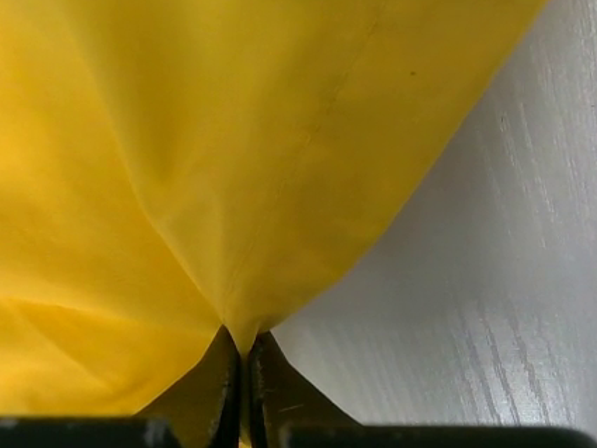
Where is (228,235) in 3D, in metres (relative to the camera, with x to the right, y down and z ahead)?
(-0.018, 0.003, 0.139)

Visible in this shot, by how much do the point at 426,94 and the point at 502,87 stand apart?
15 millimetres

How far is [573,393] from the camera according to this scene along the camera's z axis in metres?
0.148

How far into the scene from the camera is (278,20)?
0.121 m

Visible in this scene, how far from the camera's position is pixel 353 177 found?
0.436 feet

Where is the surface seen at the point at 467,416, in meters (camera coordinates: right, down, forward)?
(0.050, 0.057, 0.162)

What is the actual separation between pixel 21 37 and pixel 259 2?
0.067 m

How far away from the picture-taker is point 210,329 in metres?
0.160

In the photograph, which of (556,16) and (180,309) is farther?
(180,309)

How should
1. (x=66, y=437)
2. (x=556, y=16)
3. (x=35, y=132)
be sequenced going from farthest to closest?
(x=35, y=132) → (x=556, y=16) → (x=66, y=437)

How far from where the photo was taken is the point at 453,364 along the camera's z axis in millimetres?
155

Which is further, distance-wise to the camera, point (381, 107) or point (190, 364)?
point (190, 364)

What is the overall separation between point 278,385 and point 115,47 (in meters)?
0.089

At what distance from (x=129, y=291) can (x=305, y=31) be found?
9.0 cm

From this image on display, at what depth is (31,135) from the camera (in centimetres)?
15.3

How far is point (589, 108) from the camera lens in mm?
117

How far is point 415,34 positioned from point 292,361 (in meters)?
0.102

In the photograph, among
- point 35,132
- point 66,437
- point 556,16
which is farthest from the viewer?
point 35,132

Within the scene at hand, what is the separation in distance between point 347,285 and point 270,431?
3.33 inches

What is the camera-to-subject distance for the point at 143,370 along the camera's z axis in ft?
0.571

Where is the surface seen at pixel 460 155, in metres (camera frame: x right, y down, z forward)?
(0.036, -0.015, 0.128)

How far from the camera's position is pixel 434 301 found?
148mm

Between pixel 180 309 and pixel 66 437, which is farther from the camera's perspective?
pixel 180 309
